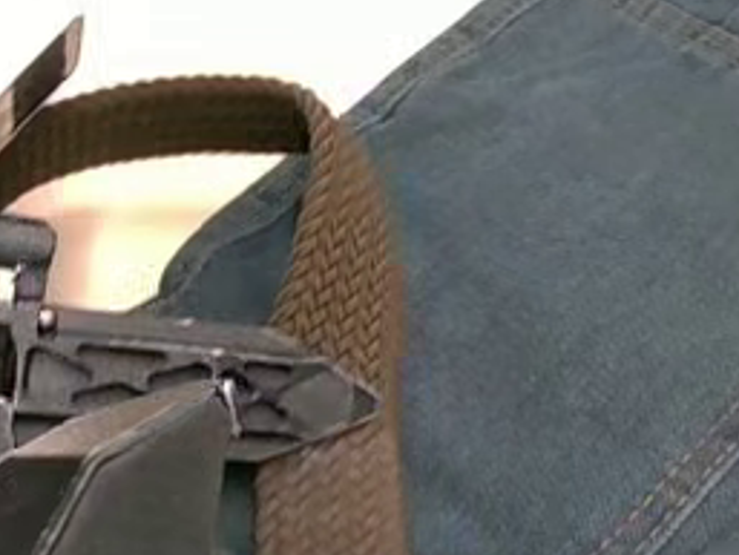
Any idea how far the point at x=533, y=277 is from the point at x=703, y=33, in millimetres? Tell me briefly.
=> Approximately 100 mm.
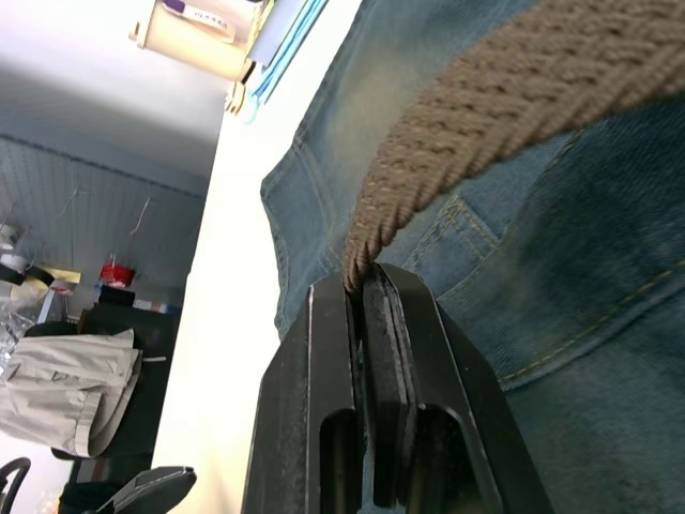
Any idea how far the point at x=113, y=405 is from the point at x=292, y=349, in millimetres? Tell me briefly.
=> Approximately 1272 mm.
